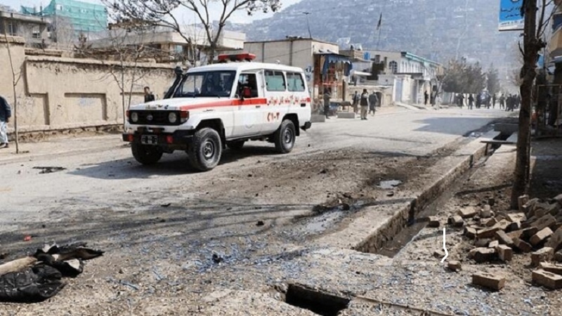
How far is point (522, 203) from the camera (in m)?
6.30
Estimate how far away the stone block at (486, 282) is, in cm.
374.2
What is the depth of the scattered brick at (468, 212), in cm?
615.8
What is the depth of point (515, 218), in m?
5.76
